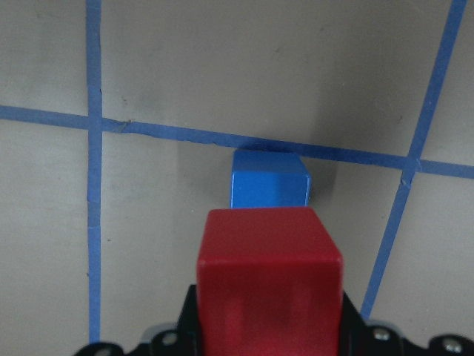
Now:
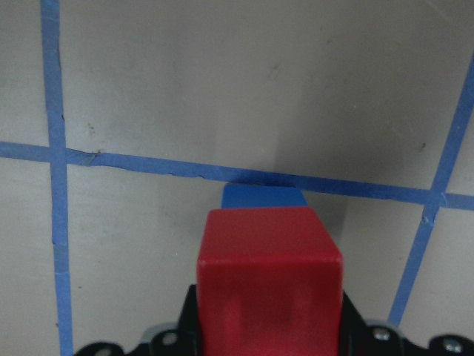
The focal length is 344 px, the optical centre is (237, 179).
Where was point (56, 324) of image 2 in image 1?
[87, 273]
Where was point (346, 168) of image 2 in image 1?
[337, 137]
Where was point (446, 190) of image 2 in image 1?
[421, 157]
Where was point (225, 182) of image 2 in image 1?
[235, 148]
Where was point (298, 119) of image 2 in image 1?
[296, 95]
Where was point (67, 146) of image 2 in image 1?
[103, 115]
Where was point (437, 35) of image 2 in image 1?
[411, 25]
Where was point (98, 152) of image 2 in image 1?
[129, 121]
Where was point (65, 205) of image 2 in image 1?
[99, 166]
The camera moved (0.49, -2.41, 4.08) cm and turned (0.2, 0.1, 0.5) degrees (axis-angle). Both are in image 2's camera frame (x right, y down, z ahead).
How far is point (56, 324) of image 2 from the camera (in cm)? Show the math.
In image 1: (87, 273)
Lens distortion: small
With the camera's turn undone = (87, 273) rotated by (-0.2, -0.1, -0.5) degrees = (87, 276)
Shift in y = 276 - 324 = -48 px
Pixels from centre = 276 - 179 = 97 px
Depth = (focal length · move down - pixels from centre · move ahead) / shift = (344 · (-2.41) - 97 · 4.08) / (-48) = (-829.04 - 395.76) / (-48) = -1224.8 / (-48) = 25.5 cm
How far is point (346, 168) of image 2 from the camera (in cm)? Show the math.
In image 1: (337, 137)
Lens distortion: small
With the camera's turn undone = (337, 137) rotated by (-0.2, -0.1, -0.5) degrees = (336, 137)
Shift in y = 137 - 168 = -31 px
Pixels from centre = 137 - 179 = -42 px
Depth = (focal length · move down - pixels from centre · move ahead) / shift = (344 · (-2.41) - (-42) · 4.08) / (-31) = (-829.04 - (-171.36)) / (-31) = -657.68 / (-31) = 21.2 cm
